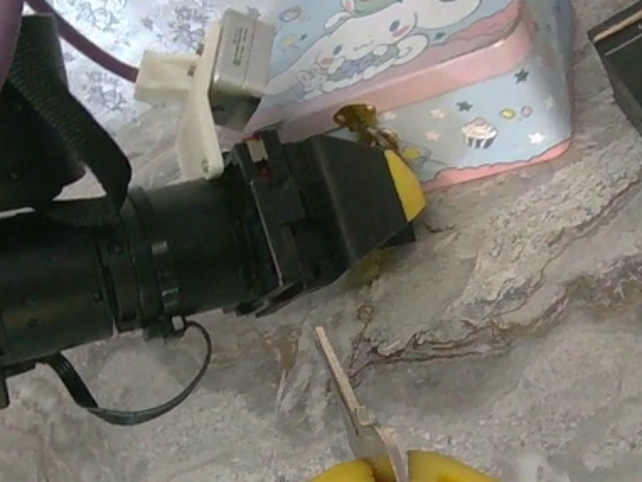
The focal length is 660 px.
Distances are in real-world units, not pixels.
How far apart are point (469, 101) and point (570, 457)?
15.5cm

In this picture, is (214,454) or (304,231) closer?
(304,231)

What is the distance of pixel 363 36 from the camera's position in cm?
33.4

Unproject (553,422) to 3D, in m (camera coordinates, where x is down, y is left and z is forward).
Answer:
(0.067, -0.085, 0.233)

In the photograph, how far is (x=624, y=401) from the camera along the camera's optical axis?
0.22m

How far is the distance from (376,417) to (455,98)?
5.68 inches

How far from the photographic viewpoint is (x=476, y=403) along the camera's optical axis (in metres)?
0.26

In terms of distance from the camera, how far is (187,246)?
260 millimetres

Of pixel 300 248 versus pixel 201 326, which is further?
pixel 201 326

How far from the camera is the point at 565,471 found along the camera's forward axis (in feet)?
0.72

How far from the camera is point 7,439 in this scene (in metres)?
0.46

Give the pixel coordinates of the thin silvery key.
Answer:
(346, 407)

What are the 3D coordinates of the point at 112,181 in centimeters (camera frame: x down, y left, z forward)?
(-2.1, 7.2, 23.7)

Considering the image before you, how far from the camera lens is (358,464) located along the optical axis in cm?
8.8

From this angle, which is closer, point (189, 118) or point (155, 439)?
point (189, 118)

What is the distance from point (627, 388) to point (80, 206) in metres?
0.21

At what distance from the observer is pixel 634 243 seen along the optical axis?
25.6 cm

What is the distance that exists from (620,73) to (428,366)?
5.76 inches
